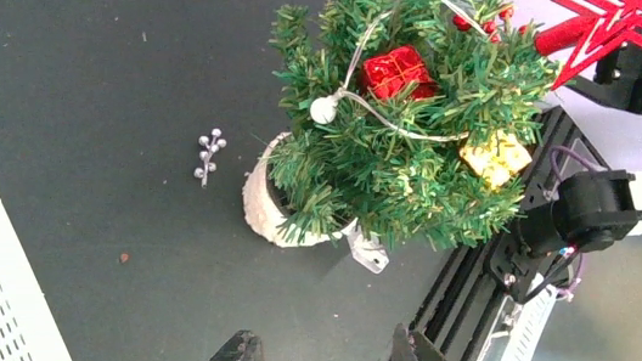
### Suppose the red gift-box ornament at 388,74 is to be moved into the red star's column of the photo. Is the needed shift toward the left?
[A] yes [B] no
[B]

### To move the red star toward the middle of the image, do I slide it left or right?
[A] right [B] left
[B]

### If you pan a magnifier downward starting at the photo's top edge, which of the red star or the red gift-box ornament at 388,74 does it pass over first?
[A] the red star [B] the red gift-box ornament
[A]

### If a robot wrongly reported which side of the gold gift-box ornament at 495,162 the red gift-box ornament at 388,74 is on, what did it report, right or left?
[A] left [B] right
[B]

